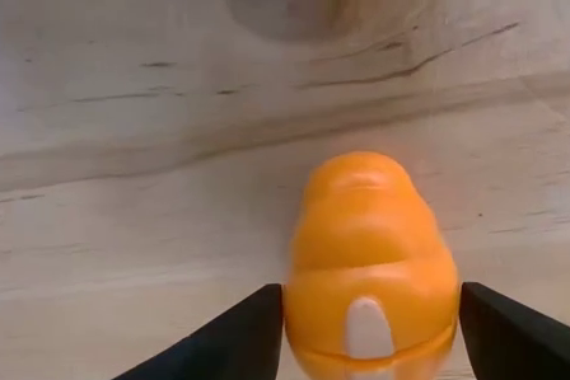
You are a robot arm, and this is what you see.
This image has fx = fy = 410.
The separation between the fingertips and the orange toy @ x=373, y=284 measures 2.3 cm.
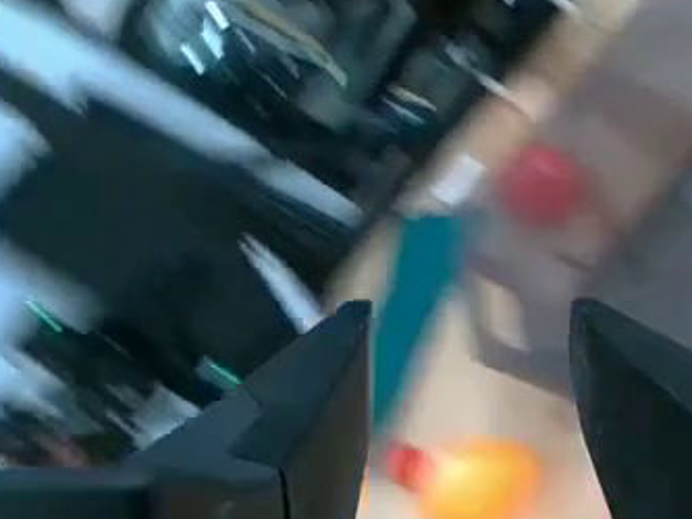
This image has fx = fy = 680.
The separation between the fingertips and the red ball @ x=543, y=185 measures 29.1 cm.
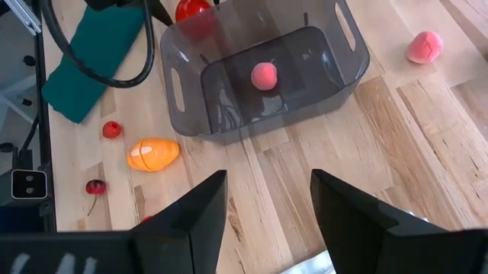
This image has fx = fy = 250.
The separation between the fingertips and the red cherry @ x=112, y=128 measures 31.8 cm.
